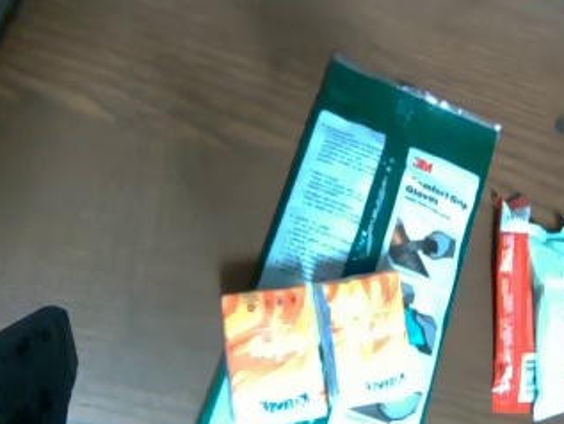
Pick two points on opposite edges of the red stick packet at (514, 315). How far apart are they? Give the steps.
Real size ≈ 14.6 cm
Edges: (514, 200), (514, 412)
Size in pixels = 412 − 200 = 212 px
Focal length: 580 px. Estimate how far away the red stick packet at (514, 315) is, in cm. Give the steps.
Distance = focal length × real size / size in pixels = 580 × 14.6 / 212 = 39.9 cm
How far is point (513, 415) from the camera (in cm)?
39.7
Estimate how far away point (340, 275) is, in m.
0.38
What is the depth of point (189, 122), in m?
0.40
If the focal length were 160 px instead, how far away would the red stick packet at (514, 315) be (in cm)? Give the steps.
Distance = focal length × real size / size in pixels = 160 × 14.6 / 212 = 11.0 cm
